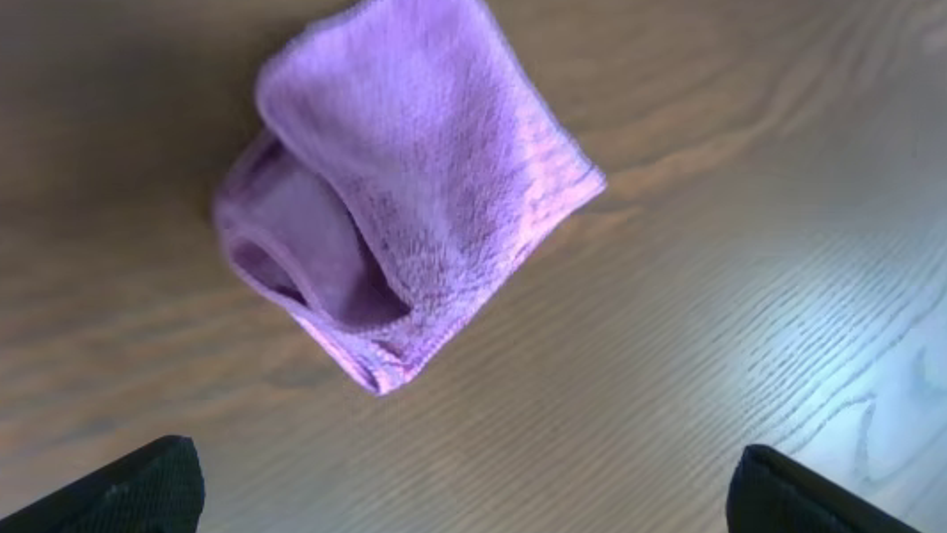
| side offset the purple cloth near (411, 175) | Left 1.8cm. |
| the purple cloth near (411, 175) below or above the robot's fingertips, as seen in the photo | Above. |
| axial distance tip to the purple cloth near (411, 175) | 13.1cm. |
